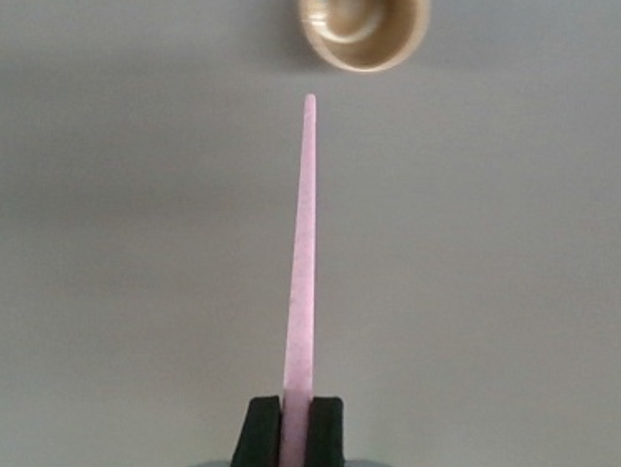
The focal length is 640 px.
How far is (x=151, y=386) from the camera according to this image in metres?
0.66

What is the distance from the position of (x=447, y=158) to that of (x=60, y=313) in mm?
391

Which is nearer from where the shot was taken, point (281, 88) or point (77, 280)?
point (281, 88)

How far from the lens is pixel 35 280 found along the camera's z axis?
0.61 meters

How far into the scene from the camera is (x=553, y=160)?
0.58 m

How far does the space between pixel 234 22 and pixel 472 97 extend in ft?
0.70

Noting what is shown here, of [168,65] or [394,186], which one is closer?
[168,65]

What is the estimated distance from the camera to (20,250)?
597mm

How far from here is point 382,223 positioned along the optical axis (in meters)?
0.60

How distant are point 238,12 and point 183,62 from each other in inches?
2.45

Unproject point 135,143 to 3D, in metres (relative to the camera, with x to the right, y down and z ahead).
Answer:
(-0.152, -0.079, 0.562)

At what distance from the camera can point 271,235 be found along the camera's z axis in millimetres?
601

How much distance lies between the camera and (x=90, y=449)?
686 millimetres

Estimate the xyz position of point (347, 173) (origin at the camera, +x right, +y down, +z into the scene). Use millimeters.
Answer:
(34, -55, 580)

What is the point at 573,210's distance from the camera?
0.60 metres

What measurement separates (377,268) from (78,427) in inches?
13.69

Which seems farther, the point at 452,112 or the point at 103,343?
the point at 103,343
